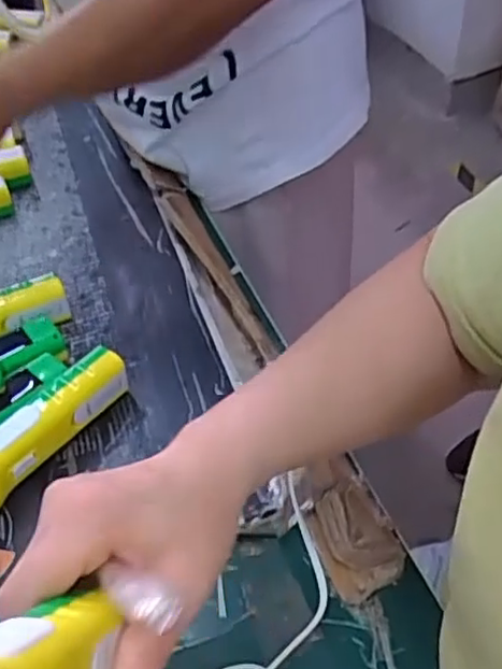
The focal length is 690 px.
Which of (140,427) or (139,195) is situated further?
(139,195)

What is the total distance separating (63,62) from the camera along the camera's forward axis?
555 millimetres

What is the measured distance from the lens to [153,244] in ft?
2.275

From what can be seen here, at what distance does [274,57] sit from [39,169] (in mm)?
298

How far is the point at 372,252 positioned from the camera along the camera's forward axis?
6.058 ft

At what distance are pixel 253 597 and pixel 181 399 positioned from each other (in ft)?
0.586

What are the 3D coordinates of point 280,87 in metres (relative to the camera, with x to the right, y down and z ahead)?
(0.024, -0.219, 0.681)

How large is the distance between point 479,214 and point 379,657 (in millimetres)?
262

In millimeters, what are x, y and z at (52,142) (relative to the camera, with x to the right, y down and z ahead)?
(-235, -221, 843)

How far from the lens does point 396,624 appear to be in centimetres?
42.5

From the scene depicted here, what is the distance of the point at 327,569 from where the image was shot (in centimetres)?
44.9

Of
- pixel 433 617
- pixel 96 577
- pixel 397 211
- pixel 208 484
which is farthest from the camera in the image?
pixel 397 211

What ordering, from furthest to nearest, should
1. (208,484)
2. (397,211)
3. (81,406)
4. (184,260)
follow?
(397,211) → (184,260) → (81,406) → (208,484)

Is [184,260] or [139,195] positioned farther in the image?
[139,195]

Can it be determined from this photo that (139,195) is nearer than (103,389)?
No

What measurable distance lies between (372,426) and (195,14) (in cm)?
33.7

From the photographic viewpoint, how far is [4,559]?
0.452 meters

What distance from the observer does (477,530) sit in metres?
0.297

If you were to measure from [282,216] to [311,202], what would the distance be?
3.2 centimetres

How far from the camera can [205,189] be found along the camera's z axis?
0.737 metres

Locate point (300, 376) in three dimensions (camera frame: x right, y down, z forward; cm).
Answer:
(2.7, 2.4, 38.3)

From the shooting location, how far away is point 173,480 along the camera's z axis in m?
0.303

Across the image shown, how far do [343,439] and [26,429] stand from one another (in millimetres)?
241
